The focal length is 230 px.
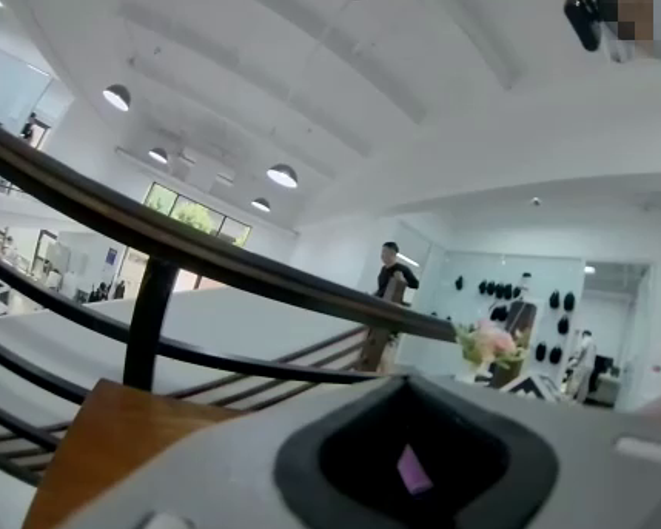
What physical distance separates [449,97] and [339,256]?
10.696 ft

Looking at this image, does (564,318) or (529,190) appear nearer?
(529,190)

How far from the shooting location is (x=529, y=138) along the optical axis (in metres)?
1.58

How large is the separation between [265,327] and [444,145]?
3.03 metres

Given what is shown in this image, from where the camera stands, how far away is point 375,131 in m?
4.07

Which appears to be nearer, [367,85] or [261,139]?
[367,85]

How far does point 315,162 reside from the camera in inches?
208.02

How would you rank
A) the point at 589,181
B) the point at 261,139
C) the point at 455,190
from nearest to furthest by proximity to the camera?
the point at 589,181, the point at 455,190, the point at 261,139

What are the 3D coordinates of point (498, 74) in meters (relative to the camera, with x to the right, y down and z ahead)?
(1.898, -2.435, 1.900)

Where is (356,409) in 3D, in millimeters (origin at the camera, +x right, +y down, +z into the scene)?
(7, 51, 75)

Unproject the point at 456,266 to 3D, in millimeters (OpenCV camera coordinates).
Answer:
(2699, 34, 4511)

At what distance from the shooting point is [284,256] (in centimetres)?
634.0

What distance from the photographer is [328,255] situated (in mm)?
4655

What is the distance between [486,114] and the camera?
7.265 feet

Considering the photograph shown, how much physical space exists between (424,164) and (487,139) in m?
0.95

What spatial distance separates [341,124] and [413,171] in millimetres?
2071

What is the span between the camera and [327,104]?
3860 mm

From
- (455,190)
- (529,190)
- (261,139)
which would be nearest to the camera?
(529,190)

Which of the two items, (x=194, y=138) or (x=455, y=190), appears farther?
(x=194, y=138)

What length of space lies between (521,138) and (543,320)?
3.01 m

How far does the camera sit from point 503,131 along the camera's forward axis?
1893 millimetres

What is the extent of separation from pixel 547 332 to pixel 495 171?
293.7 centimetres

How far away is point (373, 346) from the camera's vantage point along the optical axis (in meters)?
2.33
